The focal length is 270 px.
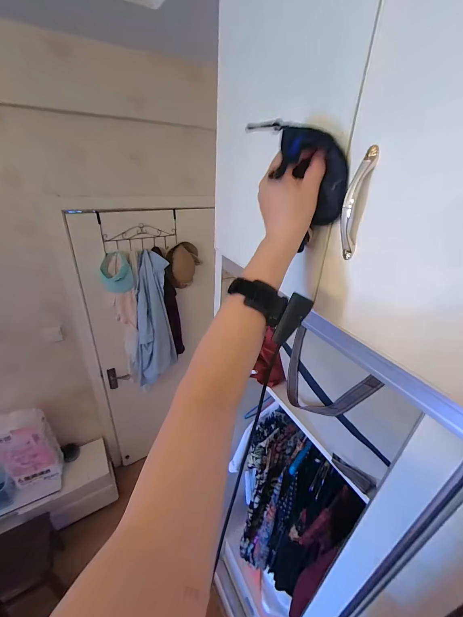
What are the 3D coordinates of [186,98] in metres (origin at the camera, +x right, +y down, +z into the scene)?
(-0.246, -1.137, 1.452)

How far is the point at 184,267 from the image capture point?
5.291ft

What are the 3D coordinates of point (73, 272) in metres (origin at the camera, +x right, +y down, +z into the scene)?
(-0.815, -0.185, 1.387)

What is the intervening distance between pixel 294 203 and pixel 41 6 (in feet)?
4.63

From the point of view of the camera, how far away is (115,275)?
138.9cm

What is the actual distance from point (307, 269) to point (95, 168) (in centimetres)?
128.0

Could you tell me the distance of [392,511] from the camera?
44.8 cm

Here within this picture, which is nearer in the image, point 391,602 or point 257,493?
point 391,602

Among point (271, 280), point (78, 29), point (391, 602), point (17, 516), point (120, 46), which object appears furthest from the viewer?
point (17, 516)

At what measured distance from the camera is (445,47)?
1.777 ft

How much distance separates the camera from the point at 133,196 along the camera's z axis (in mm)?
1405

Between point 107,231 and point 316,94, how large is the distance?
111.3 centimetres

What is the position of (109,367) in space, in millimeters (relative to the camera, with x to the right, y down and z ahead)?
(-793, 385, 1747)

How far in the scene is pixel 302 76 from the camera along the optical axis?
2.015ft

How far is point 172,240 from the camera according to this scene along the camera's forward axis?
1550mm

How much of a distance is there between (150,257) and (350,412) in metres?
1.25

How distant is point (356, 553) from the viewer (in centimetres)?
54.3

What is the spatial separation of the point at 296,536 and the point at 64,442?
5.387 ft

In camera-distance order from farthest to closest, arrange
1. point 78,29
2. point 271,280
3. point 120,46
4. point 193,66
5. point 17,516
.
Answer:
1. point 17,516
2. point 193,66
3. point 120,46
4. point 78,29
5. point 271,280

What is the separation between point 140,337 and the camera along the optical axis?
1542 mm

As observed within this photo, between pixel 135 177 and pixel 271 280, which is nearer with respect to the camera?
pixel 271 280

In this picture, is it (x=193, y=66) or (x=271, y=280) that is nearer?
(x=271, y=280)

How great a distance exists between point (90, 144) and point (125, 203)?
282mm
